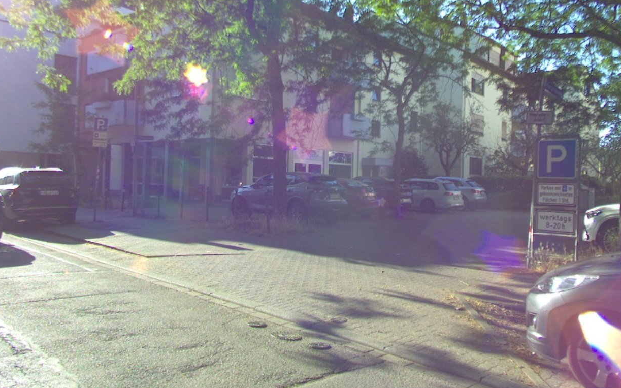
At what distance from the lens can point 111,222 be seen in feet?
62.1

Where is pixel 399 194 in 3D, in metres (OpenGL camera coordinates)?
(3.33, -0.03, -18.74)

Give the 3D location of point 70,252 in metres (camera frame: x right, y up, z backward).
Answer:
(-5.53, -1.30, -12.14)

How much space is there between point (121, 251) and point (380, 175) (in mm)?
21455

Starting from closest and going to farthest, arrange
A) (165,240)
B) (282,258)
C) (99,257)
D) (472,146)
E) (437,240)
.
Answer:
(282,258)
(99,257)
(165,240)
(437,240)
(472,146)

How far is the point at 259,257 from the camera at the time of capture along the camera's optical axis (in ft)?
34.6

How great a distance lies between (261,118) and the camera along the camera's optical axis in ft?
66.4

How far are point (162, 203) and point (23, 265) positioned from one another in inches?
670

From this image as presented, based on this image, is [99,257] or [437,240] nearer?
[99,257]

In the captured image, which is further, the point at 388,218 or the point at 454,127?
the point at 454,127

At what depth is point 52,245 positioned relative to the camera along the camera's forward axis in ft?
43.9

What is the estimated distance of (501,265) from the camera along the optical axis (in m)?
9.86

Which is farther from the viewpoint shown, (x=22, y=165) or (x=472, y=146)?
(x=22, y=165)

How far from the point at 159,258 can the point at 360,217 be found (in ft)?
27.2

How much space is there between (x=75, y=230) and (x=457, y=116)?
24.6 meters

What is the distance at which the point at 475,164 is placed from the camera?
112 feet

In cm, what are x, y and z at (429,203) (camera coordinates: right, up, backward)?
(521, -42, -2191)

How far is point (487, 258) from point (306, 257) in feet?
12.9

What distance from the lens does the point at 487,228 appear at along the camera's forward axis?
61.2 feet

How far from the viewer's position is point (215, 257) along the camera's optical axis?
10804mm

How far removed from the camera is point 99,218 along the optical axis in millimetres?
20347

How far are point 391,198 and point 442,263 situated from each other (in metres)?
9.84

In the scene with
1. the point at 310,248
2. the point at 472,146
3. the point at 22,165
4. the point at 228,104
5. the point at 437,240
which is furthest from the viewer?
the point at 22,165
